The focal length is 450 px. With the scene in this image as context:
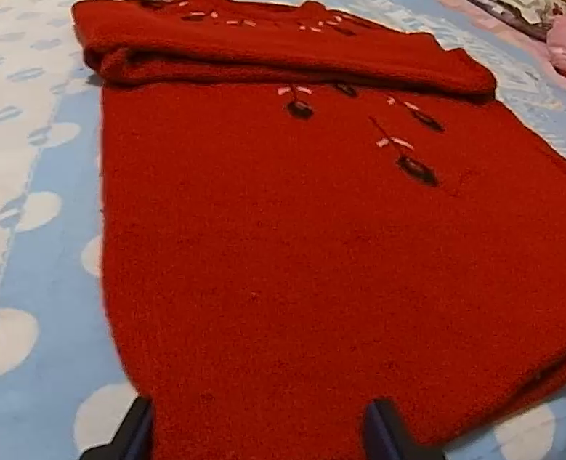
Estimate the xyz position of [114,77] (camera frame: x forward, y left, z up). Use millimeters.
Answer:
(255, 104, 100)

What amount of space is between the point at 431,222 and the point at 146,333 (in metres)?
0.136

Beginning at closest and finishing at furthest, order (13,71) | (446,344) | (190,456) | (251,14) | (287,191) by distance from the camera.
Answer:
(190,456), (446,344), (287,191), (13,71), (251,14)

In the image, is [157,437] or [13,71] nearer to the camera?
[157,437]

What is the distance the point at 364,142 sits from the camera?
0.252 meters

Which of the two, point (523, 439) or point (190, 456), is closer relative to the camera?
point (190, 456)

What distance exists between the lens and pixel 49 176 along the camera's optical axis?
18.9 centimetres

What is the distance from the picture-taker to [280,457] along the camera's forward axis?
0.098m

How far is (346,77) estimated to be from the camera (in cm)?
32.6

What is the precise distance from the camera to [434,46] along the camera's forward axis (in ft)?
1.518

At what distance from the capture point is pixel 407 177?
0.746 feet

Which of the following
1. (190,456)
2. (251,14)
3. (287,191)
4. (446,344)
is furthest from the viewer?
(251,14)

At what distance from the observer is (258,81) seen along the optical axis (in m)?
0.297

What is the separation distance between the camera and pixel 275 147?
227 millimetres

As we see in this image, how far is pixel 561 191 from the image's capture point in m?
0.269

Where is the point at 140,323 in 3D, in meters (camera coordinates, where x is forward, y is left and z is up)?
(0.128, 0.044, -0.028)

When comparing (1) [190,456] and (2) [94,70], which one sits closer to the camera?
(1) [190,456]

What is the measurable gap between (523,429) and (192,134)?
0.201 meters

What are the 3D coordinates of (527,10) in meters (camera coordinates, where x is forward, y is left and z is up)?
(0.960, -0.656, 0.618)

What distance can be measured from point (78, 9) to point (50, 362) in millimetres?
346

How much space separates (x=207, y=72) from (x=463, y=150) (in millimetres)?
177

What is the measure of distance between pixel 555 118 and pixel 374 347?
19.43 inches

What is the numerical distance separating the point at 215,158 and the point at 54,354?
121 mm
